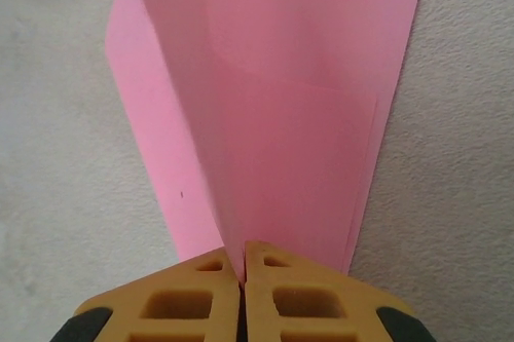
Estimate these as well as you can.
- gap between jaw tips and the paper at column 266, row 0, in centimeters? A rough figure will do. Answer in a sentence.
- Measured at the fingertips, my distance to the paper at column 266, row 0 is 7 cm.
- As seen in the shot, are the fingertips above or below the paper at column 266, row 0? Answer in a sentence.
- In the shot, the fingertips are below the paper at column 266, row 0.
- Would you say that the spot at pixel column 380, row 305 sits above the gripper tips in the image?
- No.
